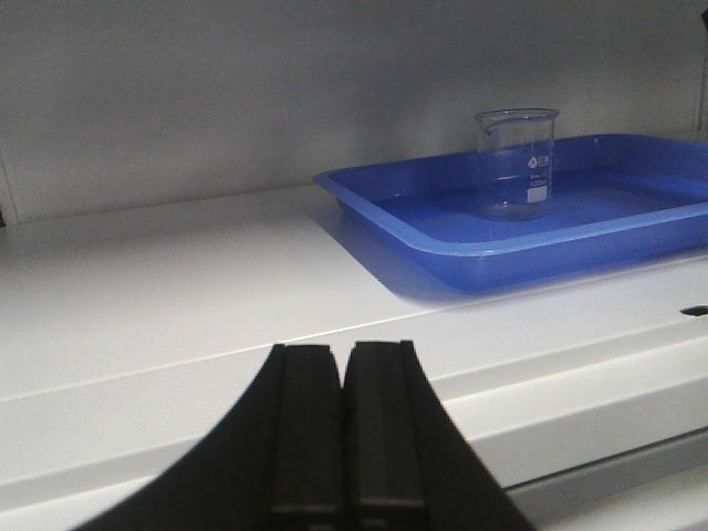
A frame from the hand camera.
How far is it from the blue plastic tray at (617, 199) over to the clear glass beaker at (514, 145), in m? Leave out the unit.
0.115
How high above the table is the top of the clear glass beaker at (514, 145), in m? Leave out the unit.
0.070
